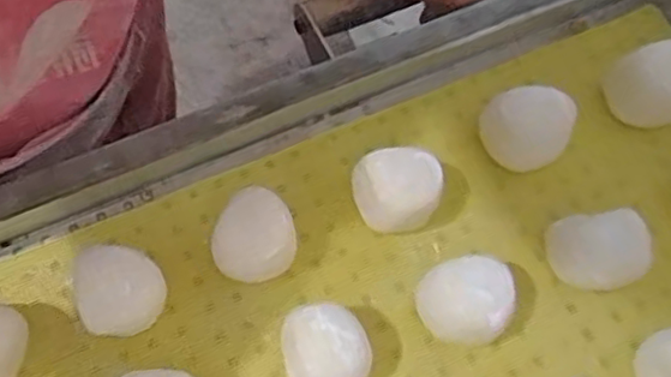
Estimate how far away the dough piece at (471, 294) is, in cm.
46.5
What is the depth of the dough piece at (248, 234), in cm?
48.2
